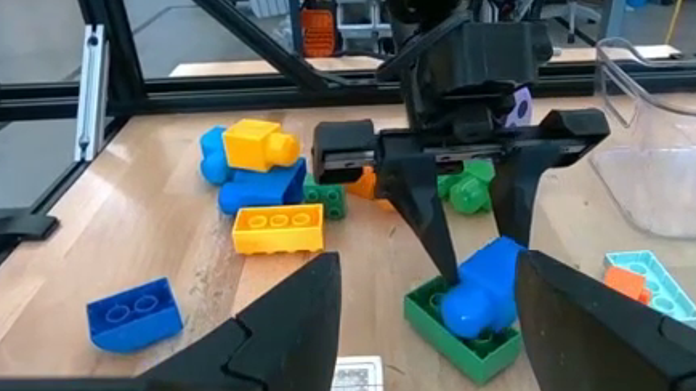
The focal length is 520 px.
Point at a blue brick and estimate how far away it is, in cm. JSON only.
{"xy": [137, 316], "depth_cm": 30.6}
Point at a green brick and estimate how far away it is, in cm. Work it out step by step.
Pixel: (332, 202)
Edges: (304, 191), (345, 206)
Span in pixels = sqrt((345 - 304)^2 + (206 - 191)^2) = 44 px
Actual span ≈ 3.4 cm
Distance from the camera = focal length * actual span / span in pixels = 520 * 3.4 / 44 = 40.2 cm
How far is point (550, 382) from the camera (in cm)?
8.7
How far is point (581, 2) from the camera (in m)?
4.04
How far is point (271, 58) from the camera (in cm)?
58.2
